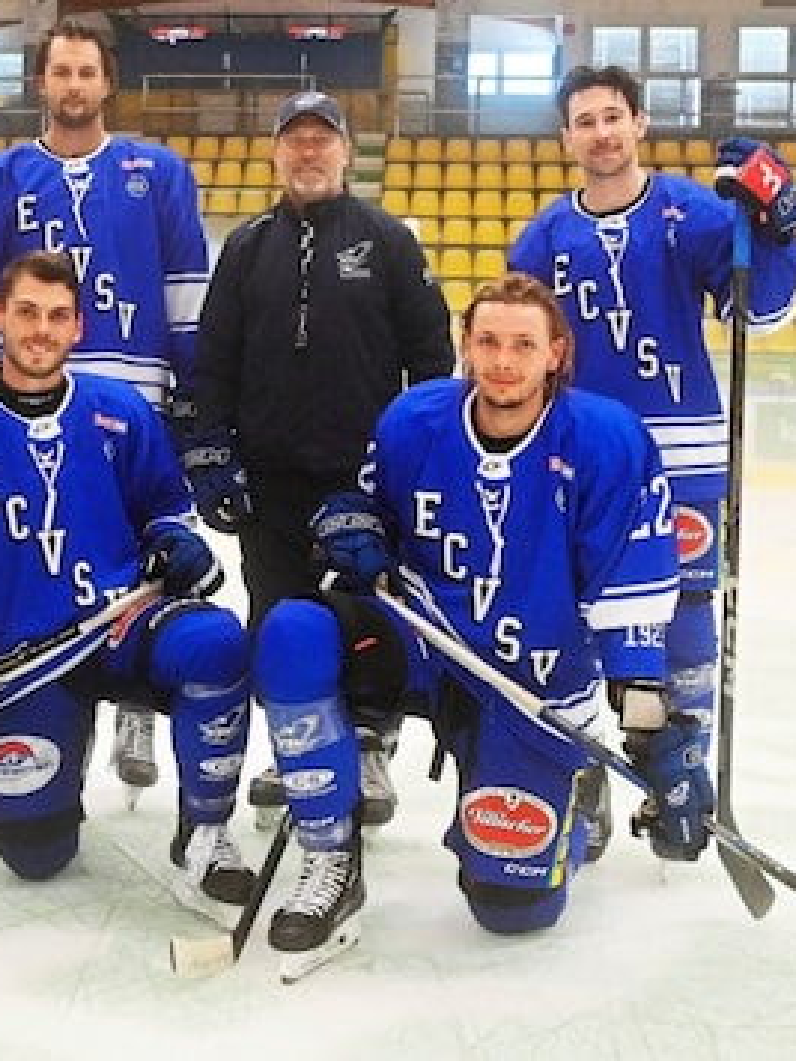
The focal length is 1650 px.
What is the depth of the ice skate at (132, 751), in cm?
302.9
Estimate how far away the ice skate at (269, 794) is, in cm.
289.3
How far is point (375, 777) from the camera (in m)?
2.836
